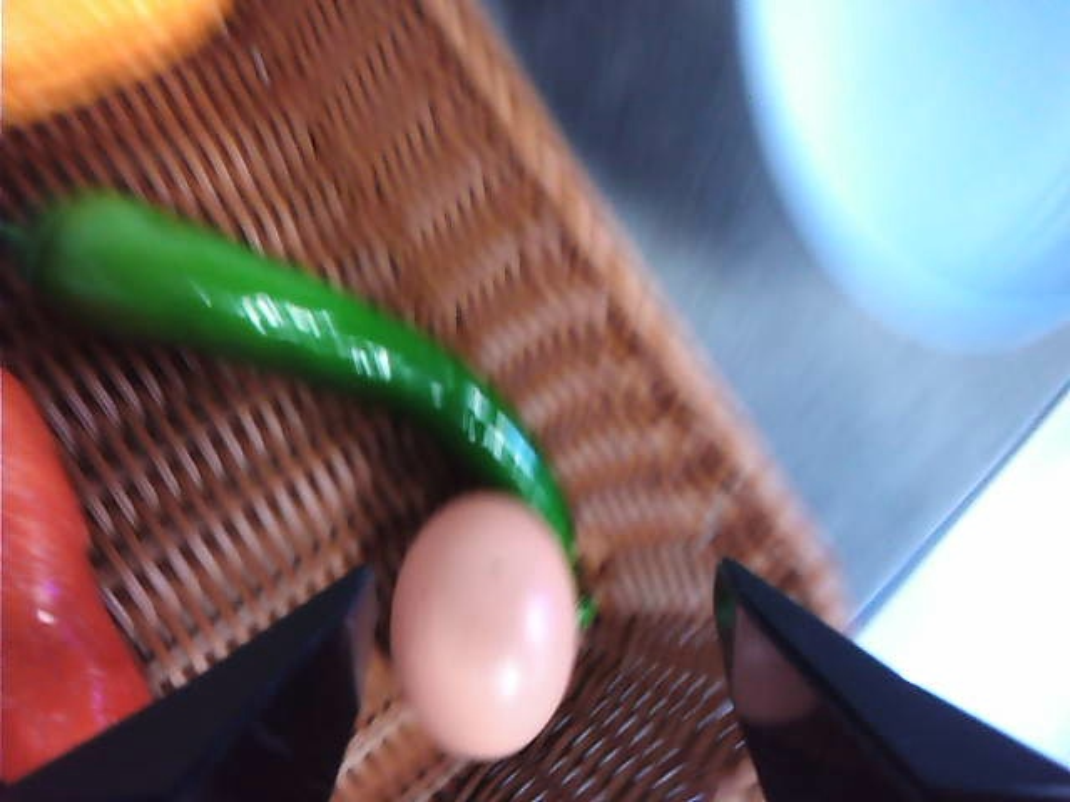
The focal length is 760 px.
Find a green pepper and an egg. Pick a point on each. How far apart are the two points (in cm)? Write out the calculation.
Green pepper: pixel (320, 335), depth ≈ 17.4 cm
Egg: pixel (487, 624), depth ≈ 16.6 cm
Offset across the image ≈ 7.5 cm
Depth offset = 17.4 − 16.6 = 0.8 cm
Straight-line distance = √(offset across the image² + depth offset²) = √(7.5² + 0.8²) = 7.5 cm
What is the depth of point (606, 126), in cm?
27.1
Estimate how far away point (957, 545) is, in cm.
31.3
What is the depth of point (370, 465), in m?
0.204
